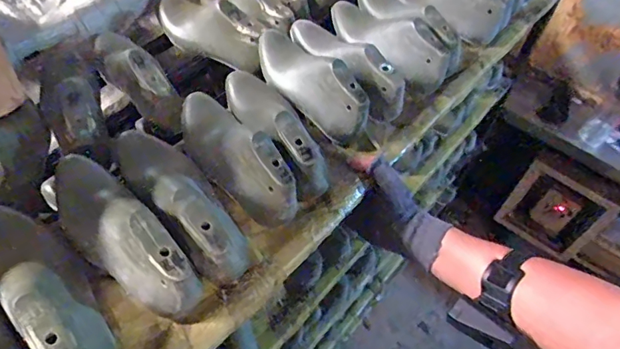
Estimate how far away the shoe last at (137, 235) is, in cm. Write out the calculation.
Opposite edges: (55, 170), (198, 304)
Real size ≈ 20.3 cm
Size in the image = √((198 - 55)² + (304 - 170)²) = 196 px
Focal length ≈ 470 px
Depth = focal length × real size / size in the image = 470 × 20.3 / 196 = 48.7 cm
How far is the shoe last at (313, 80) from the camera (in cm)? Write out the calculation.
Opposite edges: (262, 33), (364, 126)
Real size ≈ 19.9 cm
Size in the image = √((364 - 262)² + (126 - 33)²) = 138 px
Depth = focal length × real size / size in the image = 470 × 19.9 / 138 = 67.8 cm
